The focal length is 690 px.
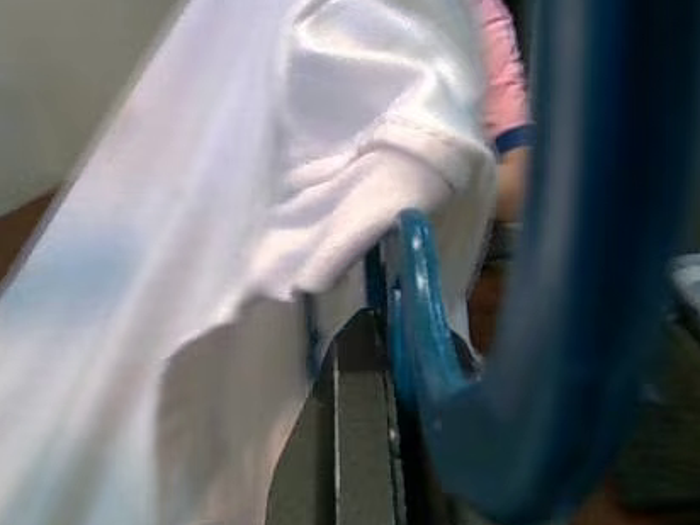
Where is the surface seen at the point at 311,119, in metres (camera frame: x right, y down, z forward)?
(-0.008, -0.029, 0.140)

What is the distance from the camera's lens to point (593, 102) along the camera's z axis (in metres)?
0.045

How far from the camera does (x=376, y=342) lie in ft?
0.289

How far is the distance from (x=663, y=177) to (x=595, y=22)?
1.1 centimetres

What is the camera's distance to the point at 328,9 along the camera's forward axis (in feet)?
0.473

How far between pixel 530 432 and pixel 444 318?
26 mm

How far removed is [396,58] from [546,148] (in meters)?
0.090

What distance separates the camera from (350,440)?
75 millimetres

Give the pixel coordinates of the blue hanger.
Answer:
(588, 180)

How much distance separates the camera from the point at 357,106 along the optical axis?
13.4cm

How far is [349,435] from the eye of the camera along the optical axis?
75mm

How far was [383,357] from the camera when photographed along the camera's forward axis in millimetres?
86

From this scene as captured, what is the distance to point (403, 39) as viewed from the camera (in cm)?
13.5

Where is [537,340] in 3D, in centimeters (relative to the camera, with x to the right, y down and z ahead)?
(1.4, 0.6, 5.1)
